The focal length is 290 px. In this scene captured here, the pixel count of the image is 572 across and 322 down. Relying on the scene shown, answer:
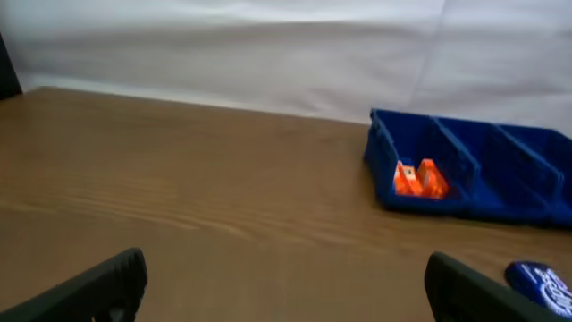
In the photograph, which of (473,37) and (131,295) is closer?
(131,295)

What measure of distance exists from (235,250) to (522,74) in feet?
1.941

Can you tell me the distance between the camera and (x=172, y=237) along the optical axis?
30.9 cm

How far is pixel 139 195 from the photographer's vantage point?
36.0 cm

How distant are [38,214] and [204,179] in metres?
0.186

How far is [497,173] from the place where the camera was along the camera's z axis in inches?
16.89

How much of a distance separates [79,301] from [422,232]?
0.359 metres

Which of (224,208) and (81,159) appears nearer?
(224,208)

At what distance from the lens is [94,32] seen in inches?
21.63

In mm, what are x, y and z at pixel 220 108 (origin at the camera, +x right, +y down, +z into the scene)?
(-124, -111, 608)

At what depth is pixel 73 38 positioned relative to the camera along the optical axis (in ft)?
1.836

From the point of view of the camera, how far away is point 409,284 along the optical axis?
0.285 m

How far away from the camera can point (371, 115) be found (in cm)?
44.2

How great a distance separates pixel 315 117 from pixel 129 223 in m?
0.409

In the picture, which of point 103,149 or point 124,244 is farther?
point 103,149

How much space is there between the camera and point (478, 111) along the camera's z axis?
563 millimetres

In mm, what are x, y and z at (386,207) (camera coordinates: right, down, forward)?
(142, 60, 383)

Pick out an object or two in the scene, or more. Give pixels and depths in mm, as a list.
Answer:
- tray (474, 170): 337 mm
